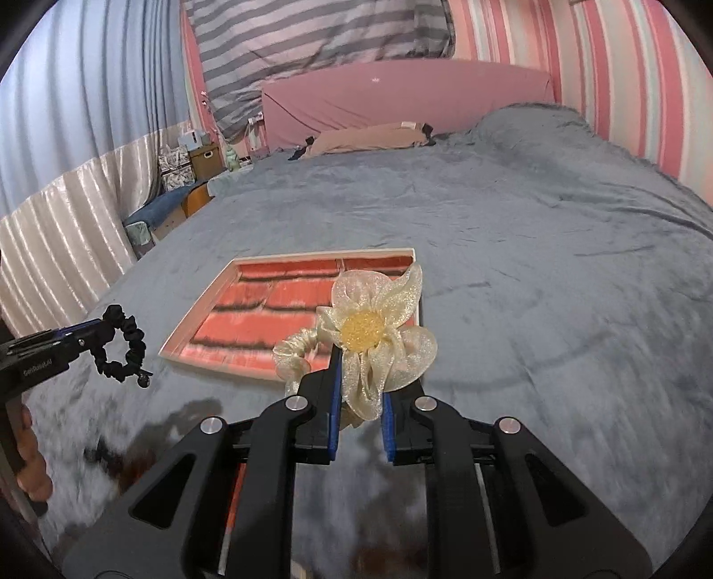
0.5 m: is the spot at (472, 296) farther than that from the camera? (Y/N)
N
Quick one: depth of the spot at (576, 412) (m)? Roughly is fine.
Looks like 0.19 m.
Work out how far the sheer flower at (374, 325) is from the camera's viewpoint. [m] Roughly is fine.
Depth: 0.11 m.
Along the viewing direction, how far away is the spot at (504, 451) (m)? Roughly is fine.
0.05 m, roughly.
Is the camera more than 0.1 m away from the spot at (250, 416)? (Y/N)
Y
